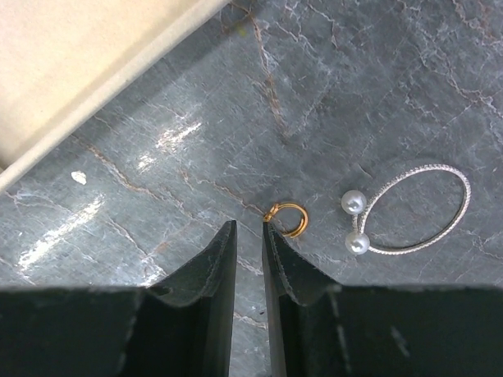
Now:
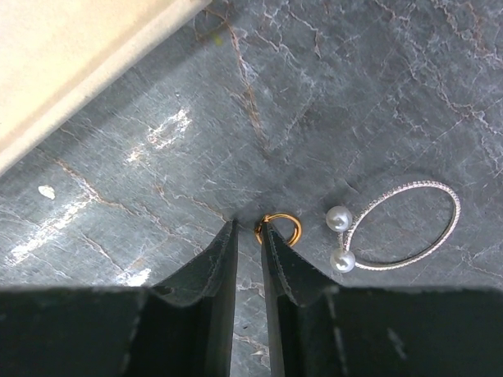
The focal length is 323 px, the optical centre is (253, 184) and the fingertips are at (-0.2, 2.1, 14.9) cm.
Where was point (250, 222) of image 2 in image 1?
[268, 207]
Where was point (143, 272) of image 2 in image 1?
[165, 256]
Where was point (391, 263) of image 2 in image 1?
[404, 247]
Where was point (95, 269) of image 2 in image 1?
[120, 254]
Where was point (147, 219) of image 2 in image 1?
[171, 204]
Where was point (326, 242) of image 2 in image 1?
[340, 227]
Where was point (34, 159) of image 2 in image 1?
[69, 146]
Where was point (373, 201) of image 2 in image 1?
[387, 184]
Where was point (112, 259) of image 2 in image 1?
[136, 244]
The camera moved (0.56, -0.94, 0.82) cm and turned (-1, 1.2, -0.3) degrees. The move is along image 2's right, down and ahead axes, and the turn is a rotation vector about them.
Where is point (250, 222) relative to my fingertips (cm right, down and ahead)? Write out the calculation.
In image 1: (268, 207)
Lens distortion: small
With the camera's turn undone = (268, 207) rotated by (1, -1.2, 0.3) degrees = (261, 201)
Parallax in y = 201 - 222 = -21 px
Pixels from centre = 201 - 184 = 17 px
Depth = (focal length * move down - pixels from centre * move ahead) / parallax = (323 * (-0.94) - 17 * 0.82) / (-21) = (-303.62 - 13.94) / (-21) = -317.56 / (-21) = 15.1 cm
Right of the camera = (x - centre x) * depth / focal length = (250 - 253) * 15.1 / 323 = -0.1 cm
Down from the camera = (y - centre y) * depth / focal length = (222 - 184) * 15.1 / 323 = 1.8 cm
From the fingertips = (right, down, depth) - fingertips = (-0.1, 1.8, 15.1) - (-0.2, 2.1, 14.9) = (0.1, -0.3, 0.2) cm
Would closing now pinch that exact spot? yes
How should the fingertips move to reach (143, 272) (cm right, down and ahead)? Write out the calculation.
In image 1: (165, 256)
Lens distortion: small
With the camera's turn undone = (165, 256) rotated by (1, -1.2, 0.3) degrees = (158, 250)
Parallax in y = 250 - 272 = -22 px
Pixels from centre = 250 - 184 = 66 px
Depth = (focal length * move down - pixels from centre * move ahead) / parallax = (323 * (-0.94) - 66 * 0.82) / (-22) = (-303.62 - 54.12) / (-22) = -357.74 / (-22) = 16.3 cm
Right of the camera = (x - centre x) * depth / focal length = (143 - 253) * 16.3 / 323 = -5.6 cm
Down from the camera = (y - centre y) * depth / focal length = (272 - 184) * 16.3 / 323 = 4.4 cm
From the fingertips = (right, down, depth) - fingertips = (-5.6, 4.4, 16.3) - (-0.2, 2.1, 14.9) = (-5.4, 2.3, 1.4) cm
Would closing now pinch that exact spot? no
